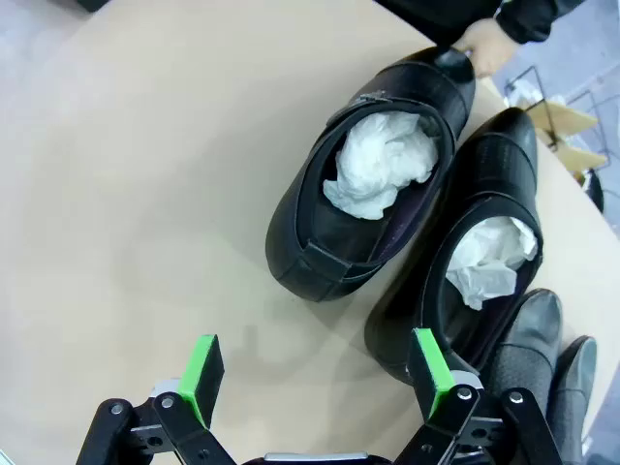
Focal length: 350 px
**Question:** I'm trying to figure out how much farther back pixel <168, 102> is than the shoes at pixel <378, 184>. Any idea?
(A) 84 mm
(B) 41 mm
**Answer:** B

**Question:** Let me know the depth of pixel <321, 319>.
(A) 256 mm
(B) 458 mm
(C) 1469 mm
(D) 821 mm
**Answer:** A

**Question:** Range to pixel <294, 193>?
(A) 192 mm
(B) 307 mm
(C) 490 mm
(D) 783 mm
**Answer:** A

